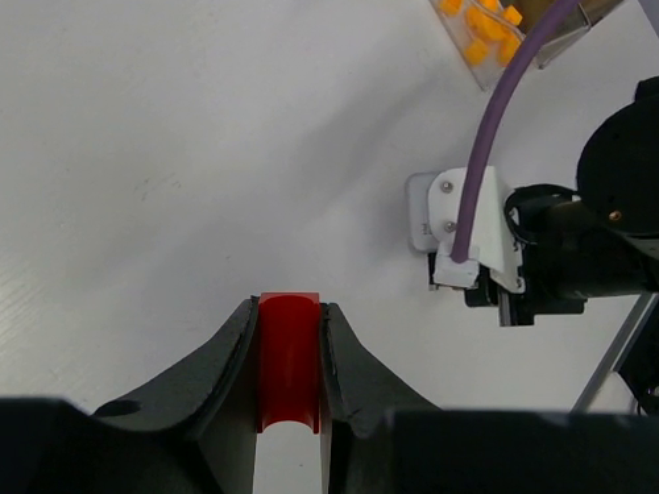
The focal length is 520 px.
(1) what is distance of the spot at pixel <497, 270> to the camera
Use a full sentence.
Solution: The spot at pixel <497, 270> sits 10.6in from the camera.
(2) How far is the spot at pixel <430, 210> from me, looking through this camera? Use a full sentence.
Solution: By my estimate, the spot at pixel <430, 210> is 10.3in from the camera.
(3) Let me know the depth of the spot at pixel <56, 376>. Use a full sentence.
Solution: Looking through the camera, the spot at pixel <56, 376> is about 11.3in away.
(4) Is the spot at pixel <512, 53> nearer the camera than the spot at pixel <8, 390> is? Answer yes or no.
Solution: no
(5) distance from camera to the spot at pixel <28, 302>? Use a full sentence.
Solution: Relative to the camera, the spot at pixel <28, 302> sits at a depth of 11.1in.
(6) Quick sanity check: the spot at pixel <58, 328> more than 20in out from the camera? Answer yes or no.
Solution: no
